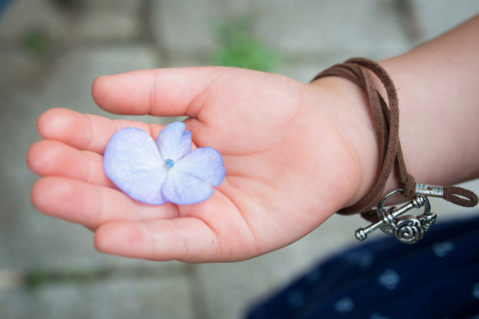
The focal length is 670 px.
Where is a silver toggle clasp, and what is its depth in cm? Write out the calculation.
Position in the image: (401, 223)
Endpoints: (356, 231), (435, 214)
Size in the image = √((435 - 356)² + (231 - 214)²) = 81 px
True size ≈ 2.9 cm
Depth = focal length × true size / size in the image = 670 × 2.9 / 81 = 24.0 cm
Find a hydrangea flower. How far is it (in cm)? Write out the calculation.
Position in the image: (163, 166)
Endpoints: (103, 155), (224, 177)
Size in the image = √((224 - 103)² + (177 - 155)²) = 123 px
True size ≈ 4.3 cm
Depth = focal length × true size / size in the image = 670 × 4.3 / 123 = 23.4 cm
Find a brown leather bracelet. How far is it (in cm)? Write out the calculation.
Position in the image: (388, 142)
Endpoints: (352, 59), (413, 197)
Size in the image = √((413 - 352)² + (197 - 59)²) = 151 px
True size ≈ 5.4 cm
Depth = focal length × true size / size in the image = 670 × 5.4 / 151 = 24.0 cm
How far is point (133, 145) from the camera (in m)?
0.237
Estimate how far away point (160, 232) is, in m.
0.211
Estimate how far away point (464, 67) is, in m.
0.257
